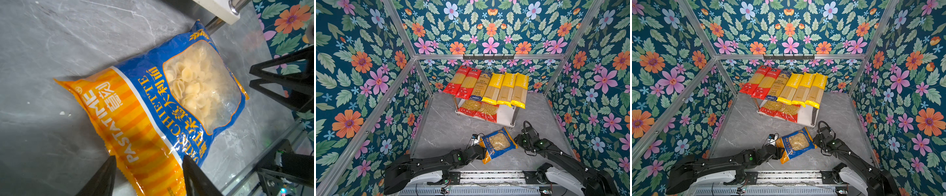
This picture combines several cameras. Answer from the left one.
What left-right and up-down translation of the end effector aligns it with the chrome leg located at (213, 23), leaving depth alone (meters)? 0.143 metres to the right, 0.120 metres up
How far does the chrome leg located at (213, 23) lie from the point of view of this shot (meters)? about 0.240 metres
